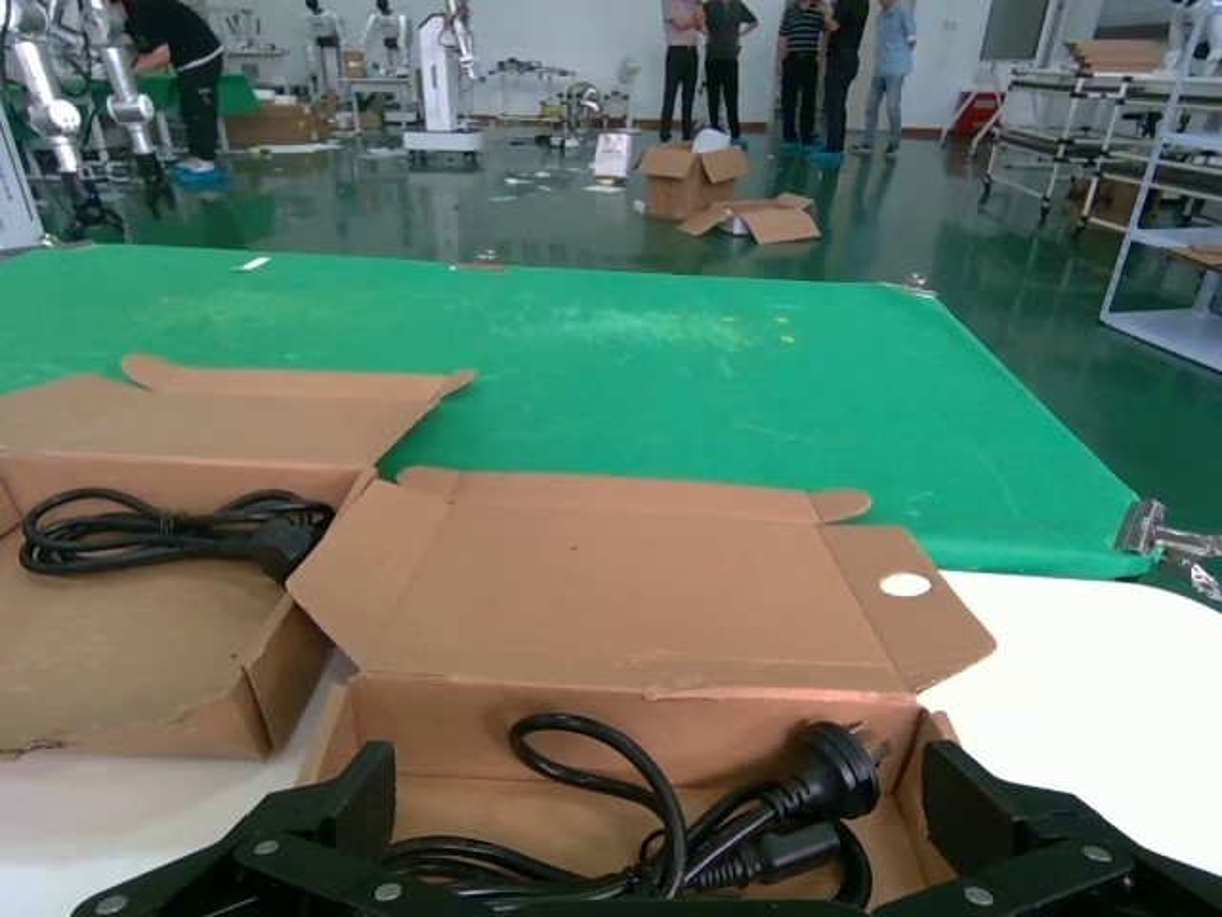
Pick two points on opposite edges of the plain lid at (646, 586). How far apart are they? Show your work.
True size ≈ 31.9 cm
Edge pixels: (301, 568), (961, 604)
Apparent size = √((961 − 301)² + (604 − 568)²) = 661 px
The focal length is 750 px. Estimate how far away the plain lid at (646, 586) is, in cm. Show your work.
Depth = focal length × true size ÷ apparent size = 750 × 31.9 ÷ 661 = 36.2 cm
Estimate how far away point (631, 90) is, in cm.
562.3
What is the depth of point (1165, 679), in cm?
38.9
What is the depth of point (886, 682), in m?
0.319
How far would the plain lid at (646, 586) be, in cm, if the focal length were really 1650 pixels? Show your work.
Depth = focal length × true size ÷ apparent size = 1650 × 31.9 ÷ 661 = 79.6 cm
